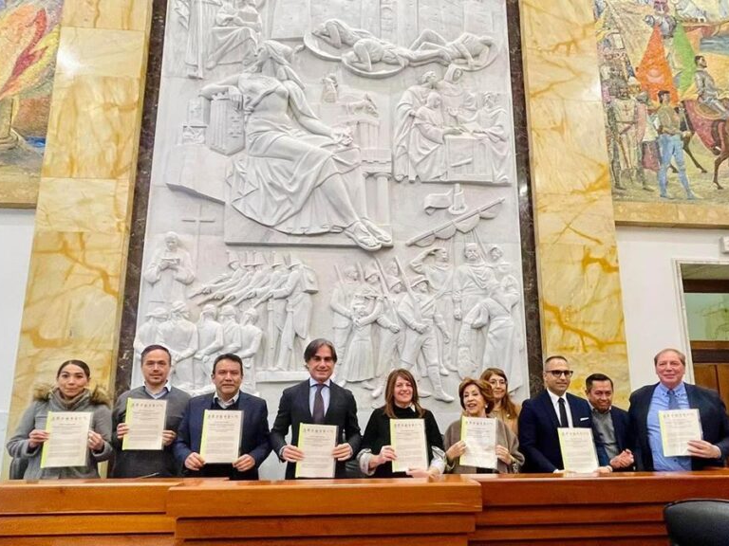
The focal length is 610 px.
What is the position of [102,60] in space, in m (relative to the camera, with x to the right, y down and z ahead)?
(-2.97, -2.42, 7.17)

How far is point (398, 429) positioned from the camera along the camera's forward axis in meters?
3.79

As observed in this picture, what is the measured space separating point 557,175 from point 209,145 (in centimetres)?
405

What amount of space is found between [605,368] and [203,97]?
17.9ft

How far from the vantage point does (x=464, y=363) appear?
6454mm

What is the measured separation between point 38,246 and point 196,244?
1574mm

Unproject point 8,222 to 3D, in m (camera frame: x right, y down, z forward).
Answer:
(-3.86, -0.55, 6.91)

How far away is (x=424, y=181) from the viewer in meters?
7.12

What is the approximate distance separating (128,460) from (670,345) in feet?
19.4

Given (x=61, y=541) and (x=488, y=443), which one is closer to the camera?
(x=61, y=541)

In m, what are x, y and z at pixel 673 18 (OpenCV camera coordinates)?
(4.20, -3.47, 8.14)

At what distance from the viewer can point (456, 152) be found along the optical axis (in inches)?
284

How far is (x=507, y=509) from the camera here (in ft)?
8.09

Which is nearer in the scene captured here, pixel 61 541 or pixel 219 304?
pixel 61 541

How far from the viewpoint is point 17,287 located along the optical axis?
6709 mm

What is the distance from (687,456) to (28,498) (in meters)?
3.77

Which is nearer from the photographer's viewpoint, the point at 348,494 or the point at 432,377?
the point at 348,494

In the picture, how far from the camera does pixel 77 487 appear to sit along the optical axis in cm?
252

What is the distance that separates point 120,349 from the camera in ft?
21.1

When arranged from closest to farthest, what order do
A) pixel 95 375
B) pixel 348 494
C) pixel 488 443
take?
pixel 348 494 → pixel 488 443 → pixel 95 375

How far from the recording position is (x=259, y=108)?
23.2 feet

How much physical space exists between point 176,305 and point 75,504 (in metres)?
4.00

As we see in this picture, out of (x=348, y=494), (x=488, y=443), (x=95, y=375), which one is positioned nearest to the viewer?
(x=348, y=494)
